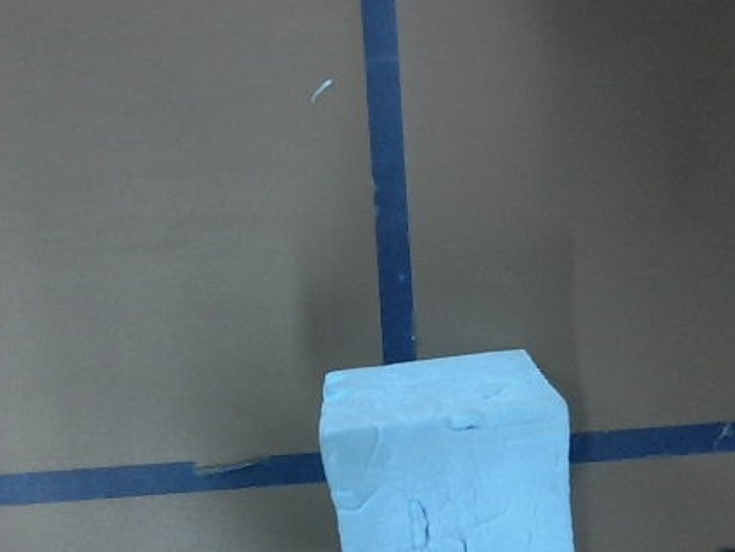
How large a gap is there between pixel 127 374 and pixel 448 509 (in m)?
0.109

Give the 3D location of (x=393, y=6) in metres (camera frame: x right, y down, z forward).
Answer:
(0.007, -0.076, 0.227)

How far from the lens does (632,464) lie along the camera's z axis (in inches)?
9.68

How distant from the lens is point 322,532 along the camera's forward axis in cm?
24.9

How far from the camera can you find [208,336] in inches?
9.46

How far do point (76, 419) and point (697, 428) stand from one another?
18.9 cm

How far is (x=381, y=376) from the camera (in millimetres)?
228

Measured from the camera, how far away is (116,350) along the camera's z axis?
24.1 centimetres

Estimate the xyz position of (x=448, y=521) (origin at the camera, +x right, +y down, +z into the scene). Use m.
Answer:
(0.019, 0.058, 0.187)

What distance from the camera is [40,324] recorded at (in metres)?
0.239

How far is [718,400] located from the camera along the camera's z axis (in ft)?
0.799

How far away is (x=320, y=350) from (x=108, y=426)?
6.8 centimetres

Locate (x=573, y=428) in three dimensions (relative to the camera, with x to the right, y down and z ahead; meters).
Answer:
(0.063, 0.047, 0.244)

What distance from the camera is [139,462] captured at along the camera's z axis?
0.805 feet

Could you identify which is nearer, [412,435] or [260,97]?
[412,435]

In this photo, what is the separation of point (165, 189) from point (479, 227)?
0.092 m

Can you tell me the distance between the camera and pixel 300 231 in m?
0.236

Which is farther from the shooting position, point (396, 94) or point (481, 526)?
point (396, 94)

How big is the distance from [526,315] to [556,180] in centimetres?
4.1

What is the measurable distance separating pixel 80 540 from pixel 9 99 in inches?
5.22
